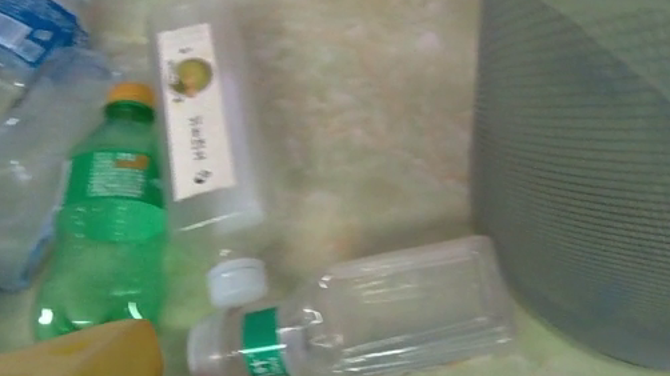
(1) To centre the blue label at (19,20) by trimming the frame, which side should I trim, left or right?
(A) left (B) right
Solution: (B) right
(2) Looking at a see-through print of this image from behind, is the orange cap at (128,91) to the left or right of the blue label at (19,20)?
(A) right (B) left
Solution: (B) left
(3) Measuring distance in pixels from the image's bottom edge, which of the green bottle at (104,274) or the blue label at (19,20) is closer?
(A) the green bottle (B) the blue label
Solution: (A) the green bottle
(4) If a banner gradually covered the image from the bottom up, which of the orange cap at (128,91) or the green bottle at (104,274) would be hidden first?
(A) the green bottle (B) the orange cap
Solution: (A) the green bottle
(5) From the point of view of a person staring straight into this camera, is the green bottle at (104,274) toward their left or right?
(A) left (B) right
Solution: (B) right
(6) Would you disagree or agree with calling it a mistake to say the green bottle at (104,274) is right of the gripper from the camera's view?
(A) agree (B) disagree
Solution: (A) agree
